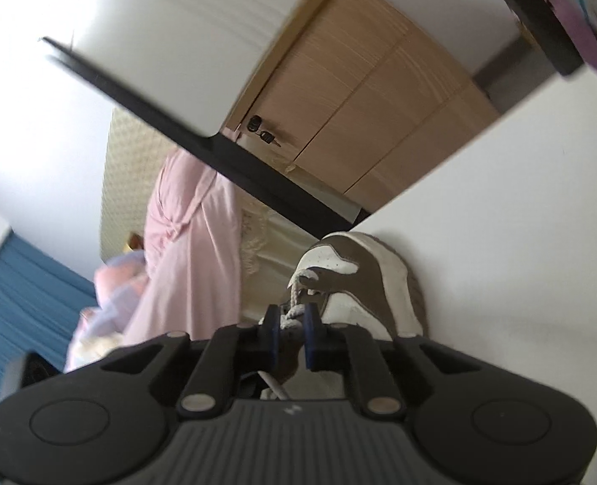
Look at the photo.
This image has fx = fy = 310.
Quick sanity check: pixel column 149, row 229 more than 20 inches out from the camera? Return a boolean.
True

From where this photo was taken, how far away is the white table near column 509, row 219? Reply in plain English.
6.6 inches from the camera.

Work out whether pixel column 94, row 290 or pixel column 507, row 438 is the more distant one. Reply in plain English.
That would be pixel column 94, row 290.

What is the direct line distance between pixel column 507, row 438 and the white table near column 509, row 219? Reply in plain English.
That's roughly 6.6 inches.

